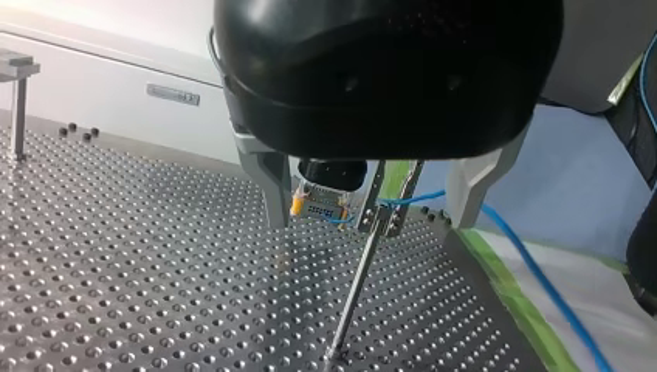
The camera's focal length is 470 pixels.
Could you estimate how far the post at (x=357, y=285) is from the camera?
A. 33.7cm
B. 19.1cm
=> A
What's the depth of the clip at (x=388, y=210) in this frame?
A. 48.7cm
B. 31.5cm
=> B
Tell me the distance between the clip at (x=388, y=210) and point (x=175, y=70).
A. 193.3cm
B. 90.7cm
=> B
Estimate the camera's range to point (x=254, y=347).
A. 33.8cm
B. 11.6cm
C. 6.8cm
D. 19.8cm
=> A
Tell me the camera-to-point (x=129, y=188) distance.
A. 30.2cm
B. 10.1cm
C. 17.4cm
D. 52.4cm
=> D
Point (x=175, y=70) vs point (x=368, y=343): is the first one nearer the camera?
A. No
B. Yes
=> A
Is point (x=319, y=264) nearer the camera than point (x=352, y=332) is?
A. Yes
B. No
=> B
